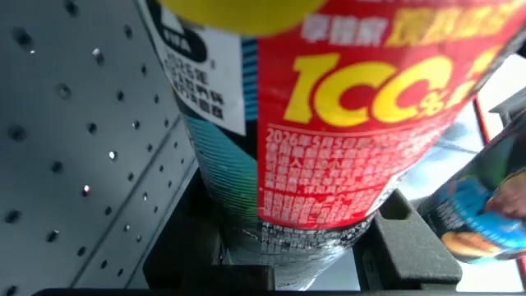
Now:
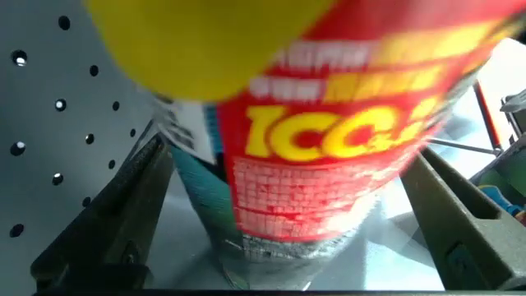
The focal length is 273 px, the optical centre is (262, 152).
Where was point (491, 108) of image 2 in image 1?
[484, 115]
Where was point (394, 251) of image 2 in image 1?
hidden
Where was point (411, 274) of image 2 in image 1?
hidden
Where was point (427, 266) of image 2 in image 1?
hidden
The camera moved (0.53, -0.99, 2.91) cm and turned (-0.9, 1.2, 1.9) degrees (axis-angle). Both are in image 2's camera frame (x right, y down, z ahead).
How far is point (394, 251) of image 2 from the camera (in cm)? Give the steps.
Match in image 1: hidden, so can't triangulate
Depth ≈ 20.0 cm
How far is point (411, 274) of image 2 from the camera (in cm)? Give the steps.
Match in image 1: hidden, so can't triangulate
Depth ≈ 19.1 cm
